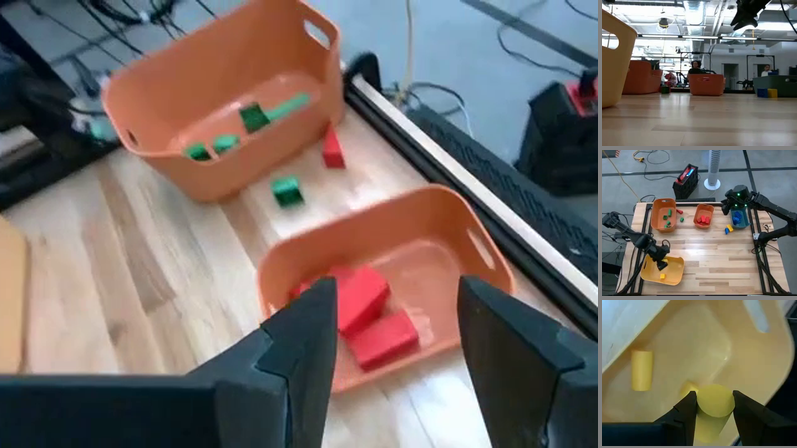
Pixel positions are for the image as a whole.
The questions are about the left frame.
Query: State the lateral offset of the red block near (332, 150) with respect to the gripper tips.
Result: 3.9 centimetres left, approximately.
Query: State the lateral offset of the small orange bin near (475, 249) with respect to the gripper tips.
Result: 10.1 centimetres right, approximately.
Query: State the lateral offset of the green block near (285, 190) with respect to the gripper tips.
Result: 9.6 centimetres left, approximately.
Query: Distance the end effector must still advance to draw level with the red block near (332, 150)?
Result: 40.4 centimetres more.
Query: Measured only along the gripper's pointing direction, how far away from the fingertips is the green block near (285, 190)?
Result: The green block near (285, 190): 37.5 centimetres.
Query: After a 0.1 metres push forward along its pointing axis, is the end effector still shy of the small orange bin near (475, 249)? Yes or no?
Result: yes
